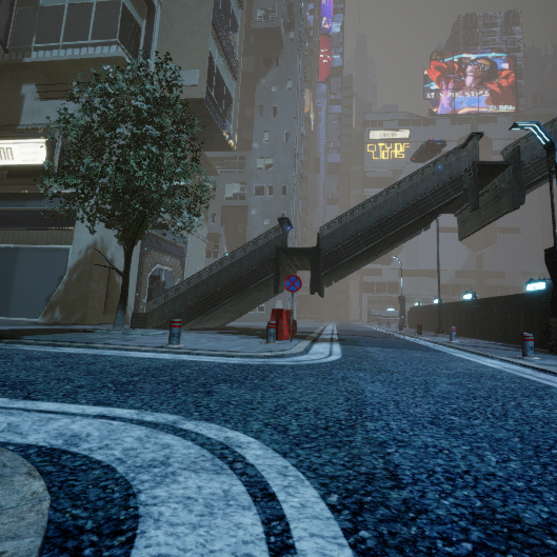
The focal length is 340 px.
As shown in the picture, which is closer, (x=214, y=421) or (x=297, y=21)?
(x=214, y=421)

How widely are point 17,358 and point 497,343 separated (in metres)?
15.1

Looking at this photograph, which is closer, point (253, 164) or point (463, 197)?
point (463, 197)

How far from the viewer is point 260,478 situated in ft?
5.56

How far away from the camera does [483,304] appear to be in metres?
16.2

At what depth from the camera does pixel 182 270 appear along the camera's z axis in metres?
22.8

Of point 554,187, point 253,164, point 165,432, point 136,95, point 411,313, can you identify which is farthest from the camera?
point 554,187

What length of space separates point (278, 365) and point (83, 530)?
4.08 meters

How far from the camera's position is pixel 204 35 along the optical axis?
18168 mm

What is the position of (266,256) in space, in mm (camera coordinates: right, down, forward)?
(-423, -855, 12673)

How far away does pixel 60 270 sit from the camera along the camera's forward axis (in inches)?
578

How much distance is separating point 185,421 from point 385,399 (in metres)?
1.96

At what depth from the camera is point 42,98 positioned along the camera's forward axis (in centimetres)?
1590

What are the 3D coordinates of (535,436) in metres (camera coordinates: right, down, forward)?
(1.87, 1.14, 2.44)

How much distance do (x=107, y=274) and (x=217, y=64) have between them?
1459cm

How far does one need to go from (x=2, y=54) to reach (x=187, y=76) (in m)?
8.68

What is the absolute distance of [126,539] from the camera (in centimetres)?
126

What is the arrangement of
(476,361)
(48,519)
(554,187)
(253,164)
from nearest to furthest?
(48,519)
(476,361)
(253,164)
(554,187)

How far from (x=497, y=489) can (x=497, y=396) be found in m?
2.49

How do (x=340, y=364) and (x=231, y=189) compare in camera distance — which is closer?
(x=340, y=364)

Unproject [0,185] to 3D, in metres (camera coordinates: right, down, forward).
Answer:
(-12.68, -4.27, 15.62)

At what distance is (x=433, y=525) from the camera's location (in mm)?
1352

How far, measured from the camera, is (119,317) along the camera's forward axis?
1008 centimetres
